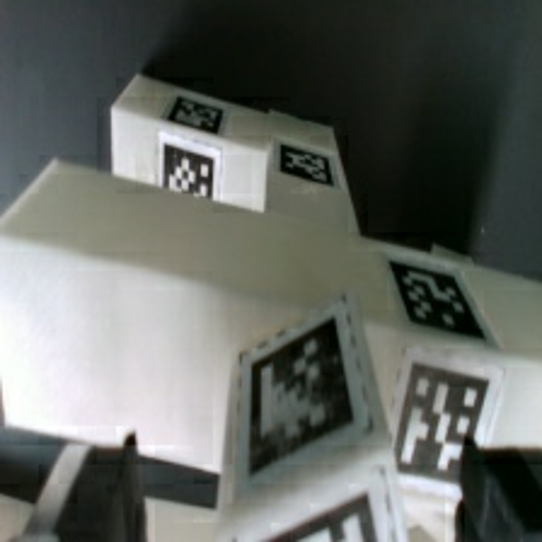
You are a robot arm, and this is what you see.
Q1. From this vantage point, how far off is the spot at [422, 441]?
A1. It's 9.6 centimeters away.

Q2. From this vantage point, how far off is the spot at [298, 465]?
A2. It's 6.3 centimeters away.

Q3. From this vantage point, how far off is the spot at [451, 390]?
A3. It's 9.2 centimeters away.

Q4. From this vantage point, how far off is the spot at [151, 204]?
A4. It's 10.0 centimeters away.

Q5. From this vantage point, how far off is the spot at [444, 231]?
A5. It's 19.0 centimeters away.

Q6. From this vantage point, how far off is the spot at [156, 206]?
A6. It's 10.0 centimeters away.

